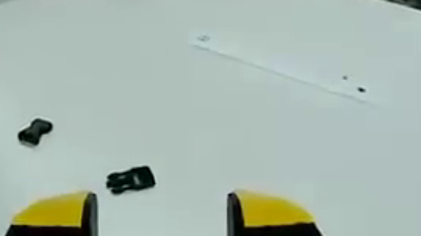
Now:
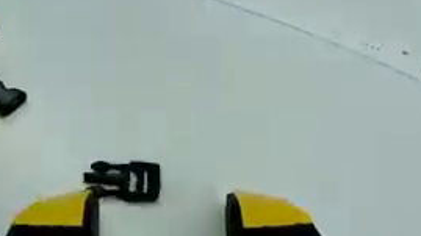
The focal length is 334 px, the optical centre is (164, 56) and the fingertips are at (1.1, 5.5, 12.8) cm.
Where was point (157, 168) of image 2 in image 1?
[152, 173]
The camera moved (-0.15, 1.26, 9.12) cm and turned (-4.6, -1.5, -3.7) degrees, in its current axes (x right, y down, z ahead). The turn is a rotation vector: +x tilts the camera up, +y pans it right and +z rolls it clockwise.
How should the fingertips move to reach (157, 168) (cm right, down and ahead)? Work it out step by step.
In image 1: (152, 173)
Lens distortion: too large to triangulate
Depth ≈ 13.7 cm
Right of the camera ≈ -0.3 cm
Down from the camera ≈ 4.8 cm
Offset = (right, down, depth) - fingertips = (-0.3, 4.8, 13.7) - (1.1, 5.5, 12.8) = (-1.4, -0.7, 0.9) cm
Between the fingers? maybe
